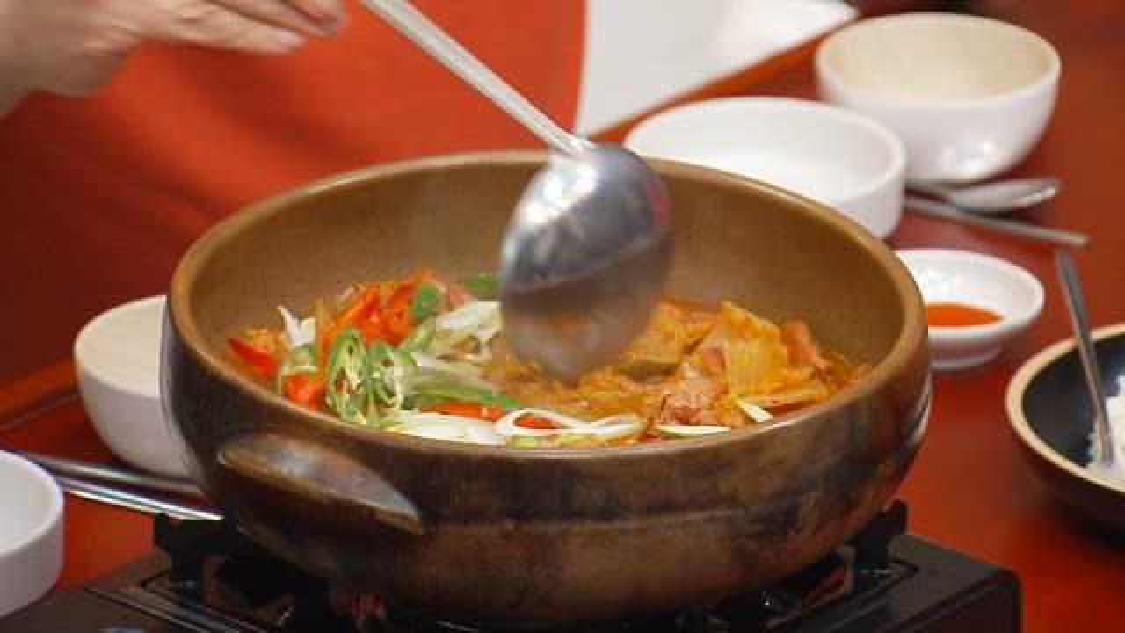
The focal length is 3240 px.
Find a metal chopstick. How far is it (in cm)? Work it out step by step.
Pixel: (111, 475)
Opposite edges: (18, 452), (203, 494)
Apparent size = √((203 - 18)² + (494 - 452)²) = 190 px
Actual size ≈ 7.4 cm
Depth = focal length · actual size / apparent size = 3240 · 7.4 / 190 = 126.2 cm
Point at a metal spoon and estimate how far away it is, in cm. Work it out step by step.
Pixel: (1088, 366)
Opposite edges: (1062, 252), (1113, 477)
Apparent size = √((1113 - 1062)² + (477 - 252)²) = 231 px
Actual size ≈ 9.2 cm
Depth = focal length · actual size / apparent size = 3240 · 9.2 / 231 = 129.0 cm
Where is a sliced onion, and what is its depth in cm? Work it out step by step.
Pixel: (570, 424)
Opposite edges: (496, 424), (642, 424)
Apparent size = 642 - 496 = 146 px
Actual size ≈ 4.9 cm
Depth = focal length · actual size / apparent size = 3240 · 4.9 / 146 = 108.7 cm
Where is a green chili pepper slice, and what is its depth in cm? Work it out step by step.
Pixel: (350, 378)
Opposite edges: (345, 327), (355, 421)
Apparent size = √((355 - 345)² + (421 - 327)²) = 95 px
Actual size ≈ 3.2 cm
Depth = focal length · actual size / apparent size = 3240 · 3.2 / 95 = 109.1 cm
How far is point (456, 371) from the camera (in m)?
1.145
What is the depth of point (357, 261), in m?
1.193
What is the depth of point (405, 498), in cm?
99.4
